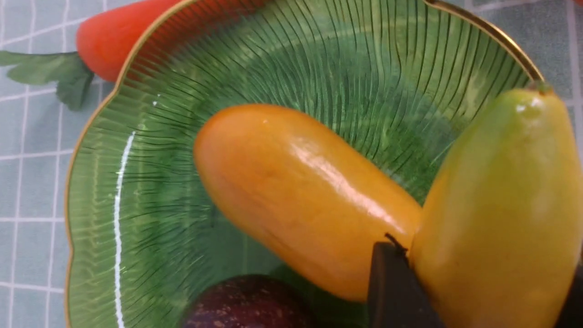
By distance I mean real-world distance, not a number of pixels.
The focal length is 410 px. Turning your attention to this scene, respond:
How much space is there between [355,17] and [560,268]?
0.12 meters

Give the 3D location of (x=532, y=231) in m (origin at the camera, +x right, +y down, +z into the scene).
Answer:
(0.050, 0.013, 0.087)

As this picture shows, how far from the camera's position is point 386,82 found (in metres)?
0.17

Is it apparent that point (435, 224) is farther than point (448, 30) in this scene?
No

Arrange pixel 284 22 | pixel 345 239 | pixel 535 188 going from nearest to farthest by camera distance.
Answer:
1. pixel 535 188
2. pixel 345 239
3. pixel 284 22

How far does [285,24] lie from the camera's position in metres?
0.18

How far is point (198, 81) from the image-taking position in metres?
0.20

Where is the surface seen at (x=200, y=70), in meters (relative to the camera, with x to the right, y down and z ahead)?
(-0.046, -0.048, 0.200)

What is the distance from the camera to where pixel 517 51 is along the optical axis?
14.1 cm

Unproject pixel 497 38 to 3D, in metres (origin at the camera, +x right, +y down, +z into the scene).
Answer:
(0.071, -0.046, 0.145)

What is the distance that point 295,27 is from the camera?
0.18 metres

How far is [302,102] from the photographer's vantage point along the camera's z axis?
0.18 m

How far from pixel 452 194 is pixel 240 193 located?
78 mm

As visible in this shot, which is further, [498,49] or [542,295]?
[498,49]

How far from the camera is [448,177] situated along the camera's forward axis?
0.10 m

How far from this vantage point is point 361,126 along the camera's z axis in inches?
6.82

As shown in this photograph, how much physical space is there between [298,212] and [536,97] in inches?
3.15

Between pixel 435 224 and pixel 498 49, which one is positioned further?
pixel 498 49

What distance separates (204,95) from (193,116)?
0.041 feet

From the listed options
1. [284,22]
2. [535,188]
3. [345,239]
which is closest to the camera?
[535,188]

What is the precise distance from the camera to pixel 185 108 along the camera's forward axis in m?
0.21

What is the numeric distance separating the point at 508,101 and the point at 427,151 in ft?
0.24
